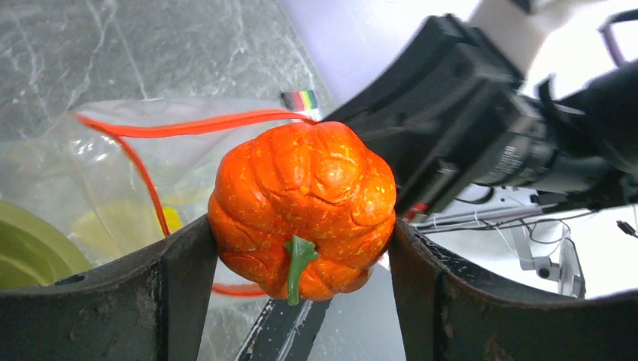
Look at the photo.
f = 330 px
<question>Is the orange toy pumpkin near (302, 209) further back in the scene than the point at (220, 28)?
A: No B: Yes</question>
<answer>A</answer>
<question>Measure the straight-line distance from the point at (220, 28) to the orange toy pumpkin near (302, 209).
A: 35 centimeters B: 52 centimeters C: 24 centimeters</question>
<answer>B</answer>
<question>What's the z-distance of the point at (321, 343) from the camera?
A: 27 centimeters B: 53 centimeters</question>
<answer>B</answer>
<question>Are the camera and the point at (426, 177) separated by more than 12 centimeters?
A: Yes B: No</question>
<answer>A</answer>
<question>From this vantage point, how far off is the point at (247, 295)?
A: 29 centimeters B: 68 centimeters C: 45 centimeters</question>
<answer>C</answer>
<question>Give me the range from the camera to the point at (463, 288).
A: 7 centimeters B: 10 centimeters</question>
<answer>A</answer>
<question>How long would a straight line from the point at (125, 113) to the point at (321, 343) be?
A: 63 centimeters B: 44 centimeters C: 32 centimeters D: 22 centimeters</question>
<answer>B</answer>
